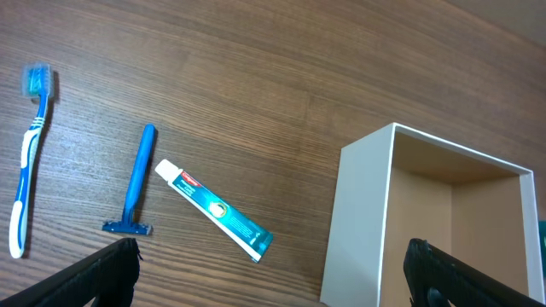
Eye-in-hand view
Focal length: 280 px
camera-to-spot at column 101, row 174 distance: 27.9 centimeters
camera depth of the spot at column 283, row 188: 32.8 centimeters
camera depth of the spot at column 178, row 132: 31.1 centimeters
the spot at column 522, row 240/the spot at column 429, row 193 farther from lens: the spot at column 429, row 193
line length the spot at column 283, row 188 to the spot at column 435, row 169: 20.1 centimeters
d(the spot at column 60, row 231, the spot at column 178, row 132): 14.5 centimeters
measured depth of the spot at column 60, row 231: 25.8 centimeters
